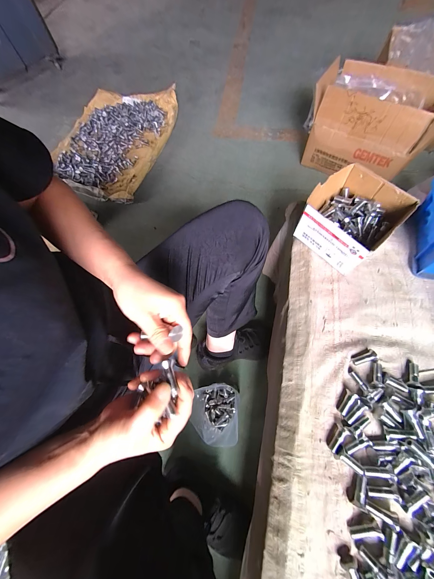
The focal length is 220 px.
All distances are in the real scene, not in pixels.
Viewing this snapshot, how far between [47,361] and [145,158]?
41.52 inches

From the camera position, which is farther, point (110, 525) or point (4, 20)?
point (4, 20)

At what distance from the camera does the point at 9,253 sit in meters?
0.166

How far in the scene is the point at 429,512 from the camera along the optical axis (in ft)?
0.834

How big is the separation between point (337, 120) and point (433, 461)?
0.979m

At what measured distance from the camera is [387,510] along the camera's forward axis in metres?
0.261

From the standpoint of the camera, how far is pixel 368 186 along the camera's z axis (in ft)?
1.298

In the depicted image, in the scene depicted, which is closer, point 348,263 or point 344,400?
point 344,400

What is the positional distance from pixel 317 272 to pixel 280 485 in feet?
1.113

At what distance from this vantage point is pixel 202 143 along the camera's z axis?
3.512ft

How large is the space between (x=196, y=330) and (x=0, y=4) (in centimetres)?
198.0

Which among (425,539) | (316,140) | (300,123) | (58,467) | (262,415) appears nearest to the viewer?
(58,467)

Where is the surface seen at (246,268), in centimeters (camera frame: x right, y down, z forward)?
(5.4, -3.8, 38.9)

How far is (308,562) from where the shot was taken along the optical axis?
257 mm

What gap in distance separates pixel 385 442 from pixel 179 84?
1.860 meters

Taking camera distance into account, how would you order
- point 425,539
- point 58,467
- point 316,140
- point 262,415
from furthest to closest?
1. point 316,140
2. point 262,415
3. point 425,539
4. point 58,467

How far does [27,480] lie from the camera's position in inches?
8.69

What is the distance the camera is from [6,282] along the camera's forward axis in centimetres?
16.2

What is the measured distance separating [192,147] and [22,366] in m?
1.154

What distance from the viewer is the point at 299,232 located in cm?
41.8

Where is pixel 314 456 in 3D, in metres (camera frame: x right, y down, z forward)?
(0.135, 0.230, 0.294)

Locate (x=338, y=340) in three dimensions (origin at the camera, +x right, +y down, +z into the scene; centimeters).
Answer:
(20.5, 8.5, 35.6)

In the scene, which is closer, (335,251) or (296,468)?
(296,468)
